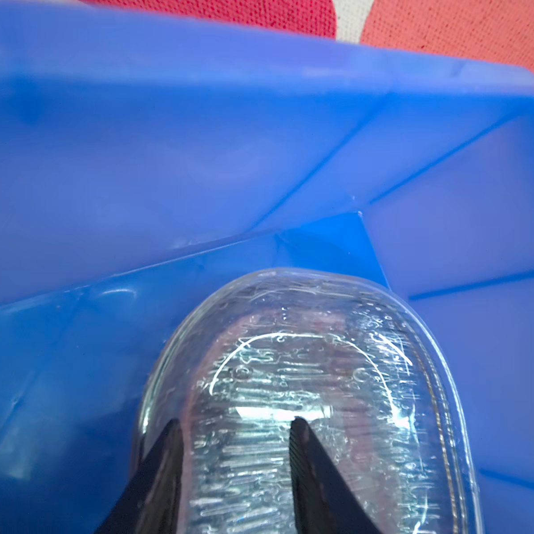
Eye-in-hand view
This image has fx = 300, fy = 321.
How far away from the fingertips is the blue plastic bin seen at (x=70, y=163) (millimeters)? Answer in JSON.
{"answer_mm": 84}
